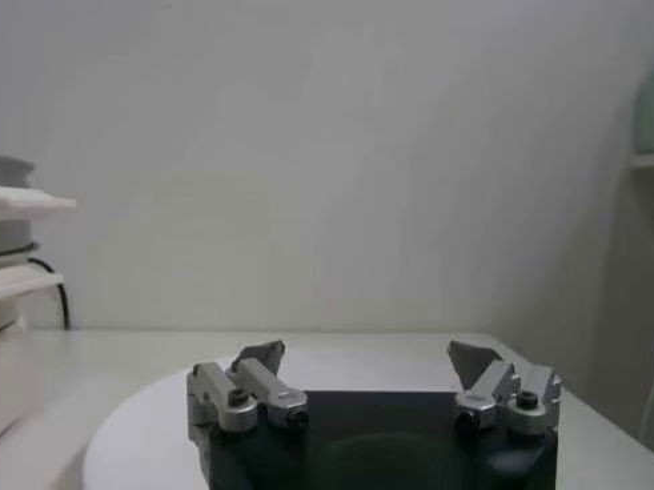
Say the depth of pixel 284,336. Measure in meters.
0.647 meters

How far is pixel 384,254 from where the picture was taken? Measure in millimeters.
668 millimeters

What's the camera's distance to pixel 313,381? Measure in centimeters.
47.5 centimeters

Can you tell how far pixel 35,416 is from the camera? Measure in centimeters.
39.8 centimeters

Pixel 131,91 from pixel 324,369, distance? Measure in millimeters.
468 millimeters

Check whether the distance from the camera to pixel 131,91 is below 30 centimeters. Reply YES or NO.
NO

